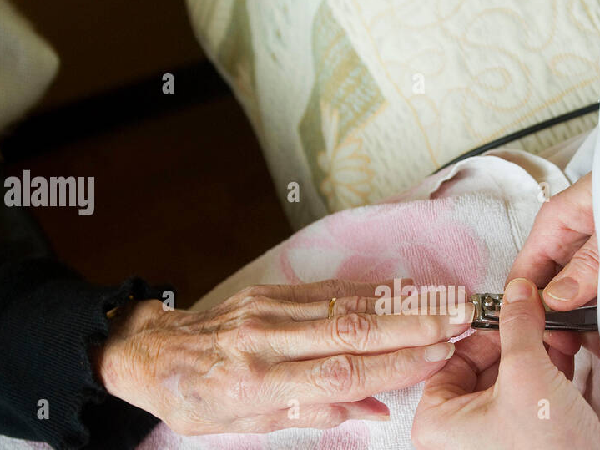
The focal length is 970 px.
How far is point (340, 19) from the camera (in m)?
0.59
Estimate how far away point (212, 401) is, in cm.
49.6
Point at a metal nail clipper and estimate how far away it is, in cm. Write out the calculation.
Position in the image: (551, 316)
Opposite edges: (473, 309), (596, 321)
Span in the image = √((596 - 473)² + (321 - 309)²) = 124 px
True span ≈ 6.1 cm
Depth = focal length · true span / span in the image = 970 · 6.1 / 124 = 47.7 cm
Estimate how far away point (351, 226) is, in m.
0.56
